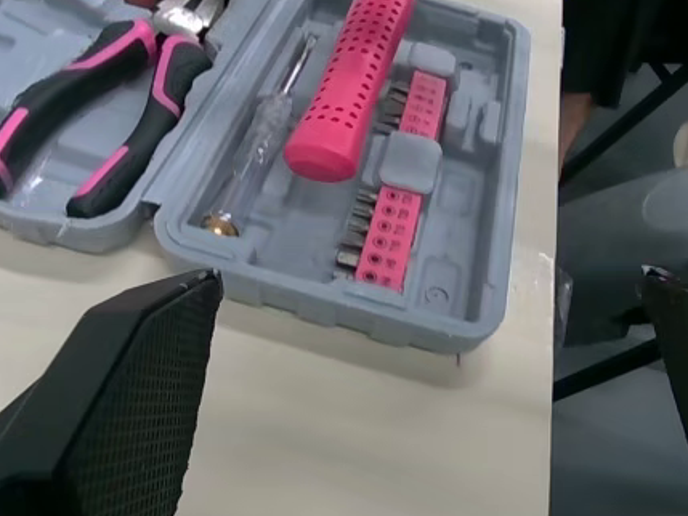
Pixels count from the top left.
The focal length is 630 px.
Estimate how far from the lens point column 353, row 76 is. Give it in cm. 20
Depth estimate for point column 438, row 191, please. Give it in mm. 250
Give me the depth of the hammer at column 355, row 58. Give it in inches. 8
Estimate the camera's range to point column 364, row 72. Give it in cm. 20
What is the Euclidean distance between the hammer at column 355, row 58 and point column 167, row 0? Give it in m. 0.13
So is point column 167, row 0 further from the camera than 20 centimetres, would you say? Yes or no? yes
